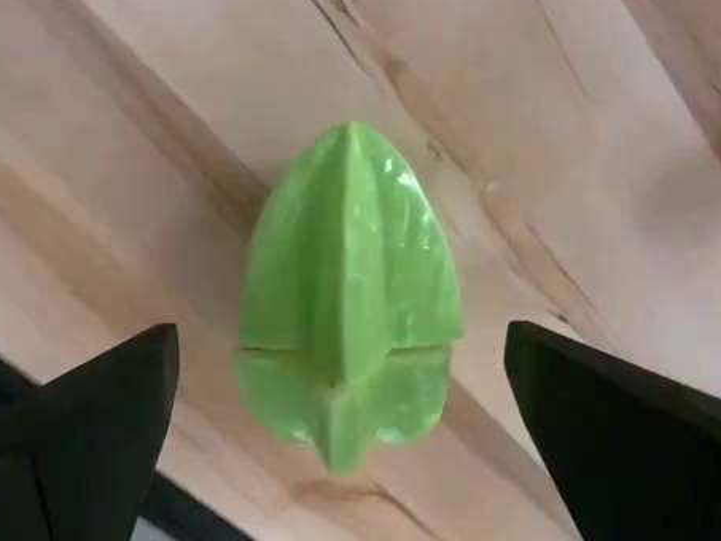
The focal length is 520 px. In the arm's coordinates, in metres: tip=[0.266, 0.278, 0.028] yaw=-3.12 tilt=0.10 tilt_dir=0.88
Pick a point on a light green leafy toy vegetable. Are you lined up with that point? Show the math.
Light green leafy toy vegetable: at (350, 319)
Spot straight below the gripper: (350, 343)
Error right in the picture ≈ -0.001 m
Error up in the picture ≈ 0.009 m
Picture right, in the arm's axes = (cos(yaw), sin(yaw)) = (cos(-3.12), sin(-3.12)) = (-1.000, -0.022)
Picture up, in the arm's axes = (-sin(yaw), cos(yaw)) = (0.022, -1.000)
Move = error right * picture right + error up * picture up = -0.001 * (-1.000, -0.022) + 0.009 * (0.022, -1.000) = (0.001, -0.009) m
Target = tip + move = (0.266, 0.278) + (0.001, -0.009) = (0.267, 0.269) m
Distance to move = sqrt(0.001^2 + (-0.009)^2) = 0.009 m
Lined up (within 0.02 m)? 0.009 < 0.02, so yes
